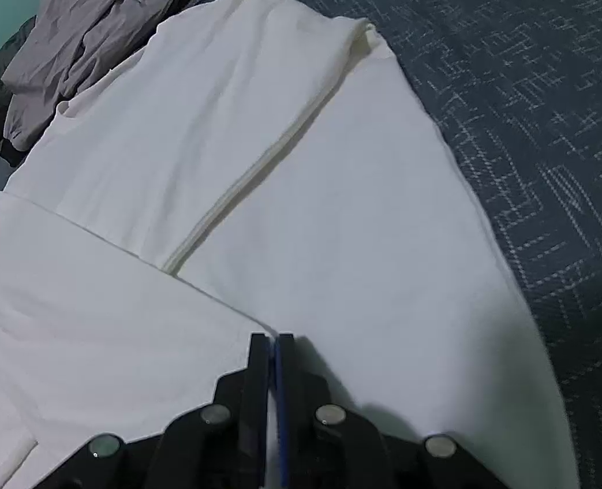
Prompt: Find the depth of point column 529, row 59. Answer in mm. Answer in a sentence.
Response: The z-distance from the camera to point column 529, row 59 is 117 millimetres.

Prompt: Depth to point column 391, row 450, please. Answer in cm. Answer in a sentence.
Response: The range from the camera to point column 391, row 450 is 7.0 centimetres.

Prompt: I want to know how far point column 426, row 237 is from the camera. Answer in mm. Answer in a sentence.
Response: Point column 426, row 237 lies at roughly 104 millimetres from the camera.

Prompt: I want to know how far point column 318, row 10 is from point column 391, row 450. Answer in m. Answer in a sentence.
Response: The actual distance between point column 318, row 10 and point column 391, row 450 is close to 0.253 metres.

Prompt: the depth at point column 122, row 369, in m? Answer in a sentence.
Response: The z-distance from the camera to point column 122, row 369 is 0.138 metres.

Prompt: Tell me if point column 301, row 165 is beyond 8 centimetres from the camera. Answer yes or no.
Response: yes

